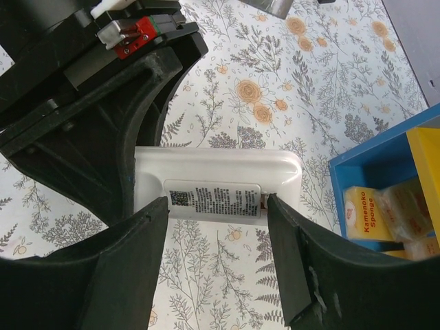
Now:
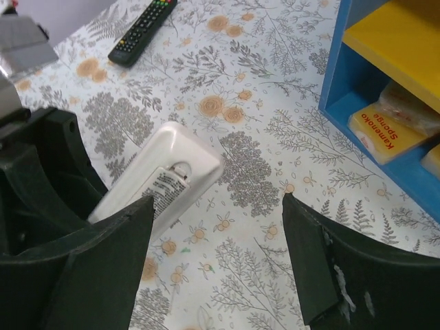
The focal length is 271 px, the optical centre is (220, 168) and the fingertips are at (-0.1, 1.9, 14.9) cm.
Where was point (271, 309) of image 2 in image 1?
[195, 300]
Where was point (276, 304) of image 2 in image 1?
[203, 298]
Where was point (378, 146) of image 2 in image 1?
[358, 224]
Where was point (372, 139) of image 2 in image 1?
[357, 216]
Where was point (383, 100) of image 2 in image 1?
[388, 193]
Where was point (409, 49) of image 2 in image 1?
out of view
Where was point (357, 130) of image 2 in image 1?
[350, 201]
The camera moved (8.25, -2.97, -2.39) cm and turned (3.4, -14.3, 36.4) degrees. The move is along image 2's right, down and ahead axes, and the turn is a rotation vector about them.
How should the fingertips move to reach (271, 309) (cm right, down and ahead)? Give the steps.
Same point in image 1: (195, 300)
Lens distortion: small
With the camera's turn undone = (195, 300) rotated by (-3.4, 14.3, -36.4) degrees = (355, 293)
Parallax in x = 355 - 271 = 84 px
Pixels from centre = 355 - 220 = 135 px
Depth = (focal length * move right - pixels from centre * move ahead) / parallax = (271 * 8.25 - 135 * (-2.39)) / 84 = (2235.75 - (-322.65)) / 84 = 2558.4 / 84 = 30.5 cm
Right of the camera ~ 5.8 cm
Down from the camera ~ 16.1 cm
From the fingertips = (right, down, depth) - fingertips = (5.8, 16.1, 30.5) - (-0.1, 1.9, 14.9) = (5.9, 14.2, 15.6) cm
Between the fingers? no
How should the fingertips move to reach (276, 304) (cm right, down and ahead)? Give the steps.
Same point in image 1: (203, 298)
Lens distortion: small
With the camera's turn undone = (203, 298) rotated by (-3.4, 14.3, -36.4) degrees = (361, 286)
Parallax in x = 361 - 276 = 85 px
Pixels from centre = 361 - 220 = 141 px
Depth = (focal length * move right - pixels from centre * move ahead) / parallax = (271 * 8.25 - 141 * (-2.39)) / 85 = (2235.75 - (-336.99)) / 85 = 2572.74 / 85 = 30.3 cm
Right of the camera ~ 6.4 cm
Down from the camera ~ 15.3 cm
From the fingertips = (right, down, depth) - fingertips = (6.4, 15.3, 30.3) - (-0.1, 1.9, 14.9) = (6.5, 13.4, 15.4) cm
Between the fingers? no
